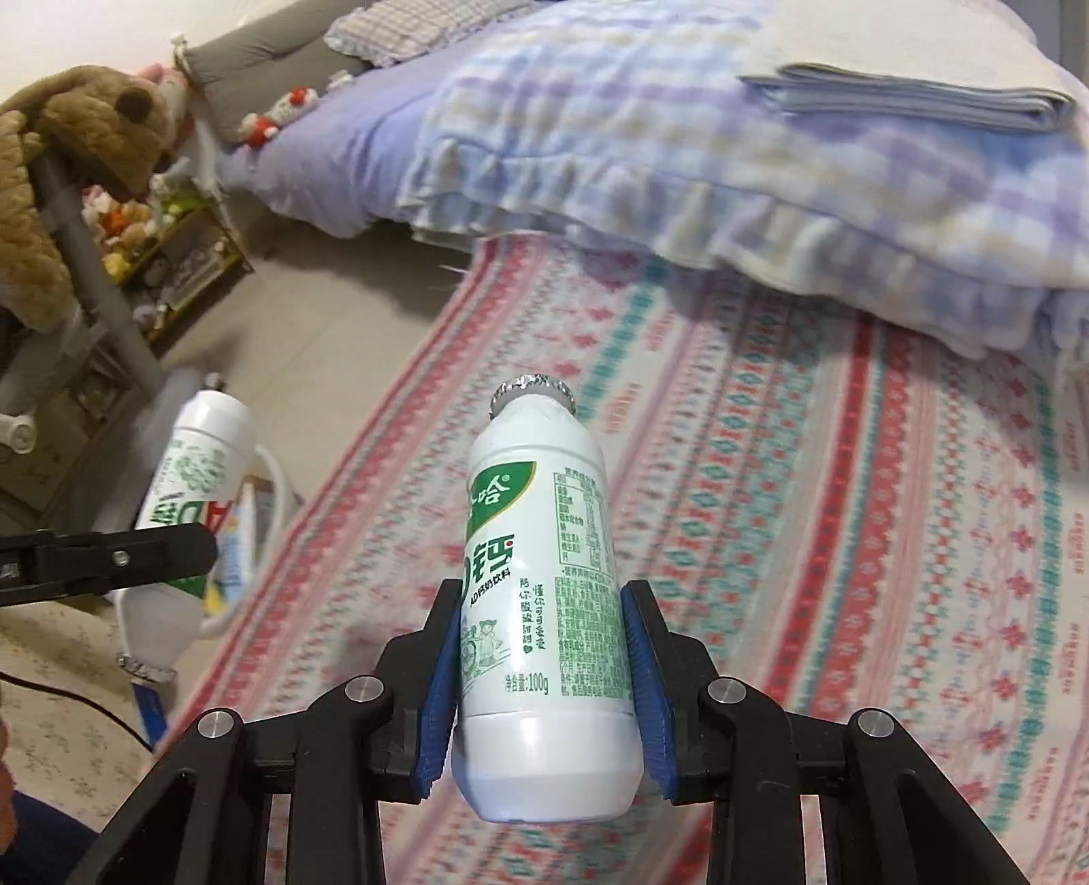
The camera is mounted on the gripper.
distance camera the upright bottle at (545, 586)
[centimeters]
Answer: Maybe 9.6 centimeters.
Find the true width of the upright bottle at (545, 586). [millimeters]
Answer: My estimate is 36 millimeters.
